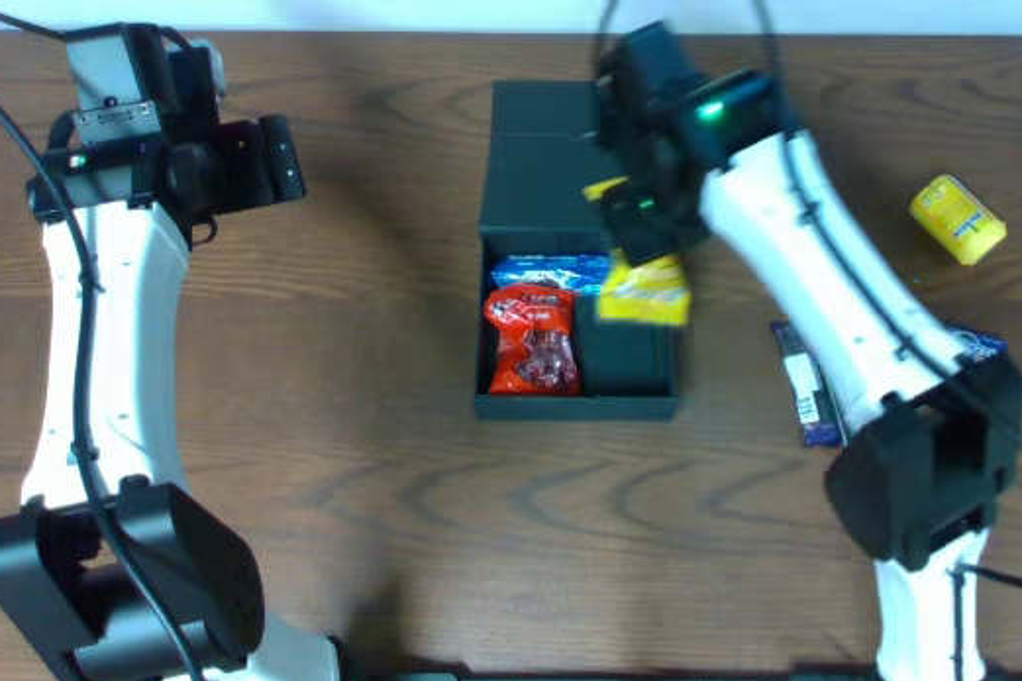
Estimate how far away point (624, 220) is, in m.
0.72
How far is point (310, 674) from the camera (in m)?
0.64
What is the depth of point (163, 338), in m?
0.49
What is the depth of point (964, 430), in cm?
52.6
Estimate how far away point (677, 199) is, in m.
0.63
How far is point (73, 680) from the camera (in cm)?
44.8
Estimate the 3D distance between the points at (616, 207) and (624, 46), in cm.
14.4
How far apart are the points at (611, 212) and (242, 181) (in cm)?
28.8
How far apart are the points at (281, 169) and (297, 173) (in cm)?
1.2
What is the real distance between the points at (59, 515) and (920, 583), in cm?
47.6
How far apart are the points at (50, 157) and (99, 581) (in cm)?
24.6
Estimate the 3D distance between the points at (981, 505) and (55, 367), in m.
0.51
